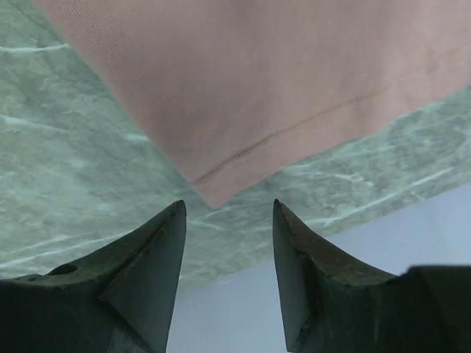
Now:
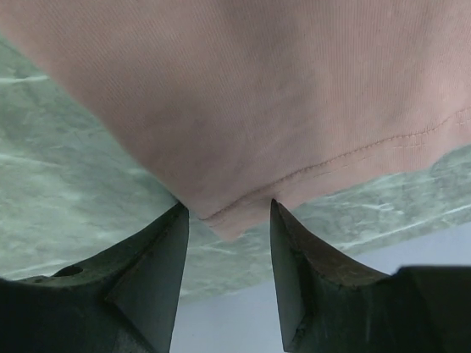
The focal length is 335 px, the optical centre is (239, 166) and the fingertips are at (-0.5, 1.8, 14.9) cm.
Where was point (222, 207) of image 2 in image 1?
[208, 170]
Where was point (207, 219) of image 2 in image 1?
[195, 182]
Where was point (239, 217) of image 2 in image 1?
[223, 181]
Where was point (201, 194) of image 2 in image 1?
[189, 156]
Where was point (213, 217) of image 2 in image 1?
[200, 181]
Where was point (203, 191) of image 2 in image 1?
[191, 153]
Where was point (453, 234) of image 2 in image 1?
[424, 209]
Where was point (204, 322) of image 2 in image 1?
[199, 309]
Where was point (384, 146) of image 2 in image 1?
[342, 110]
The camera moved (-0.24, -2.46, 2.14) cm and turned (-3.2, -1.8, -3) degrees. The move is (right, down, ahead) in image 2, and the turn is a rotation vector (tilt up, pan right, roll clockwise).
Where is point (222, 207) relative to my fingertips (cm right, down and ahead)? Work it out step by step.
In image 1: (208, 170)
Lens distortion: small
Without the rotation = (208, 170) rotated by (3.2, 1.8, 3) degrees = (219, 150)
Parallax in y = 150 - 207 = -57 px
Pixels from centre = 150 - 166 = -16 px
Depth = (focal length * move down - pixels from centre * move ahead) / parallax = (335 * (-2.46) - (-16) * 2.14) / (-57) = (-824.1 - (-34.24)) / (-57) = -789.86 / (-57) = 13.9 cm
Right of the camera = (x - centre x) * depth / focal length = (222 - 239) * 13.9 / 335 = -0.7 cm
Down from the camera = (y - centre y) * depth / focal length = (207 - 166) * 13.9 / 335 = 1.7 cm
From the fingertips = (right, down, depth) - fingertips = (-0.7, 1.7, 13.9) - (-0.5, 1.8, 14.9) = (-0.2, -0.1, -1.0) cm
Between the fingers? yes
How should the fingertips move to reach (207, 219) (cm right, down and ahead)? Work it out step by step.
In image 1: (195, 182)
Lens distortion: small
Without the rotation = (195, 182) rotated by (3.2, 1.8, 3) degrees = (205, 161)
Parallax in y = 161 - 219 = -58 px
Pixels from centre = 161 - 166 = -5 px
Depth = (focal length * move down - pixels from centre * move ahead) / parallax = (335 * (-2.46) - (-5) * 2.14) / (-58) = (-824.1 - (-10.7)) / (-58) = -813.4 / (-58) = 14.0 cm
Right of the camera = (x - centre x) * depth / focal length = (207 - 239) * 14.0 / 335 = -1.3 cm
Down from the camera = (y - centre y) * depth / focal length = (219 - 166) * 14.0 / 335 = 2.2 cm
From the fingertips = (right, down, depth) - fingertips = (-1.3, 2.2, 14.0) - (-0.5, 1.8, 14.9) = (-0.8, 0.4, -0.9) cm
Between the fingers? yes
